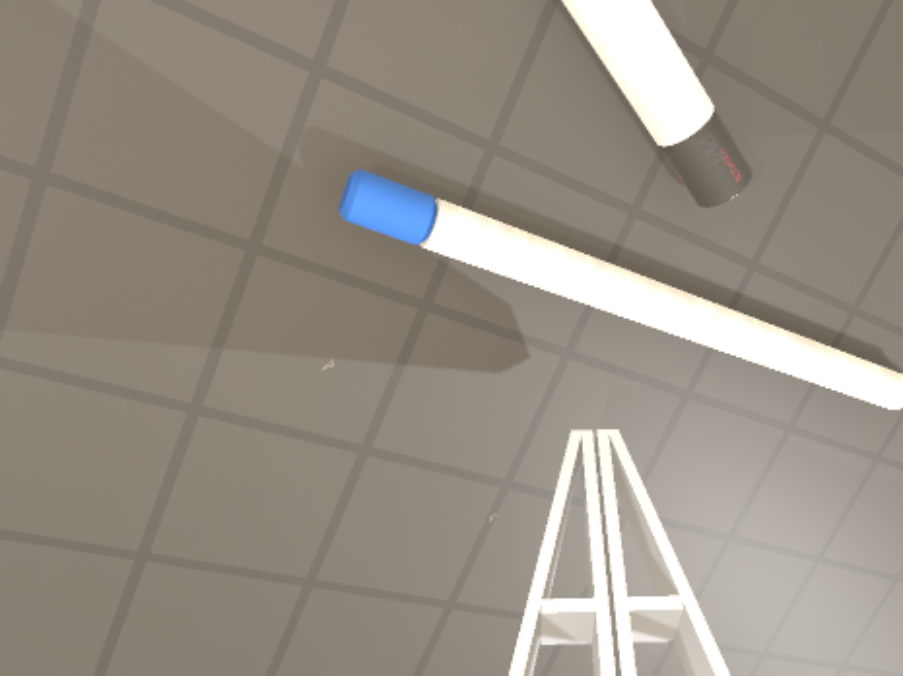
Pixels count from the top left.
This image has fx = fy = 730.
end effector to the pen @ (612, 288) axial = 1.8cm.
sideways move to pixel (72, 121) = Left by 7.0cm.
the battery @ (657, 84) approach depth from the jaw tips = 3.1cm.
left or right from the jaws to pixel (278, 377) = Left.
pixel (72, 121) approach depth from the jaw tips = 1.8cm.
